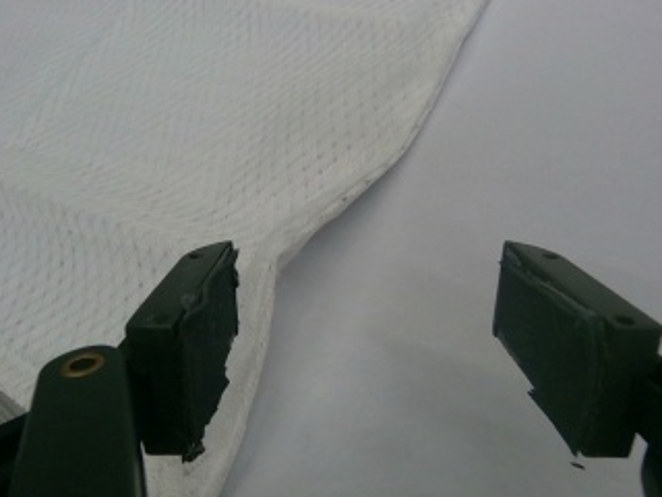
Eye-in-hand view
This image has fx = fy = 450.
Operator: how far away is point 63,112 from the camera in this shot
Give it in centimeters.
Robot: 22.6
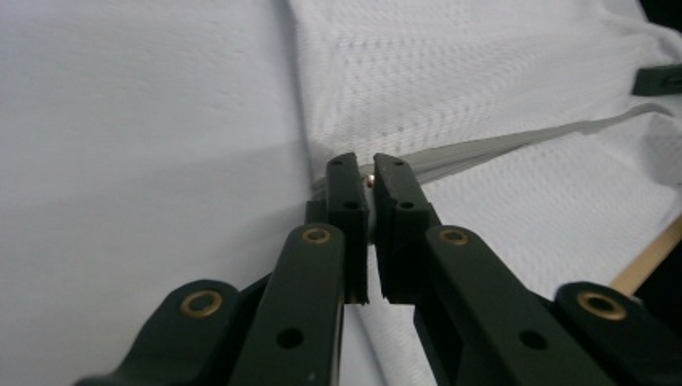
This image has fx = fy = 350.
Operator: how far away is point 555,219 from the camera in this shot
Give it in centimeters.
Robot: 20.3
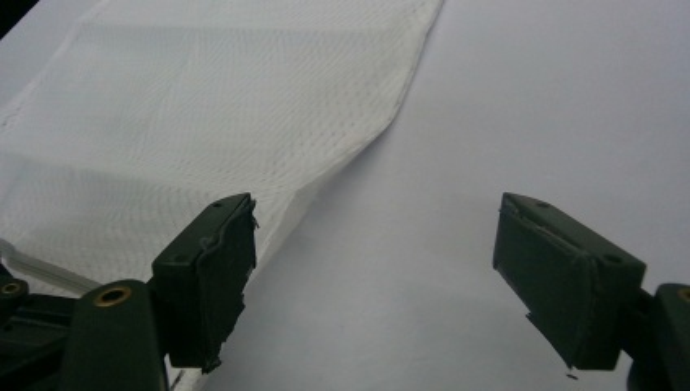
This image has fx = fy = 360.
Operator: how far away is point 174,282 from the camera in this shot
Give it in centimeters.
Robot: 6.7
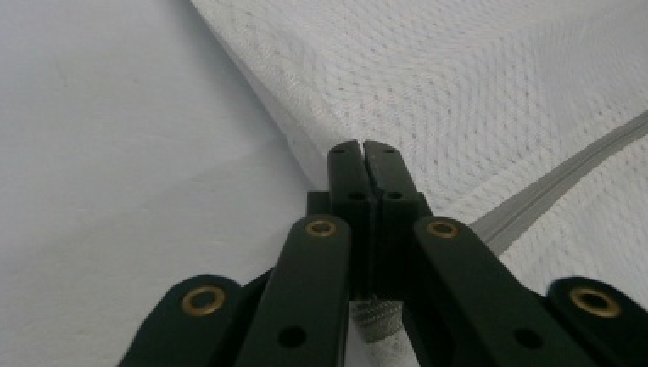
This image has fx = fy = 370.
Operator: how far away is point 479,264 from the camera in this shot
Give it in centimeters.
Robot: 6.6
